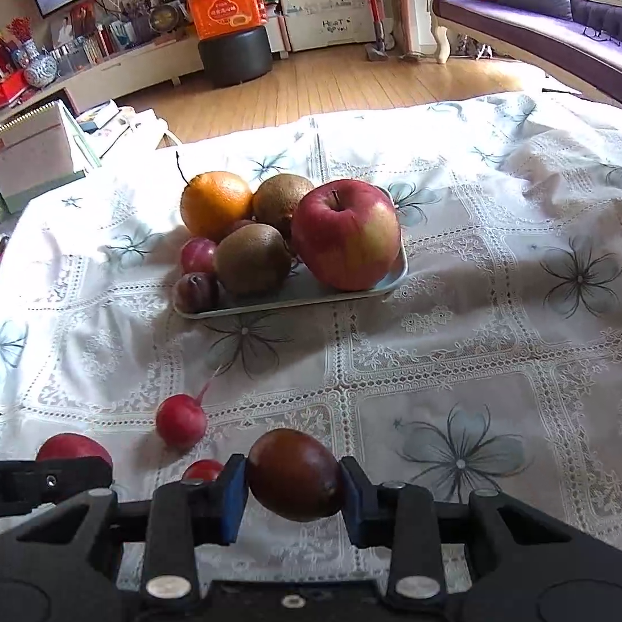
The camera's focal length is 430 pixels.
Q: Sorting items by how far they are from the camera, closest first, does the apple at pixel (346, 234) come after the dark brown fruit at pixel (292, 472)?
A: yes
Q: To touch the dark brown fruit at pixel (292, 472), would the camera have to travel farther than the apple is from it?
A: no
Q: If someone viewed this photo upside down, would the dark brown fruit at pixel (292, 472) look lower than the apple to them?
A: no
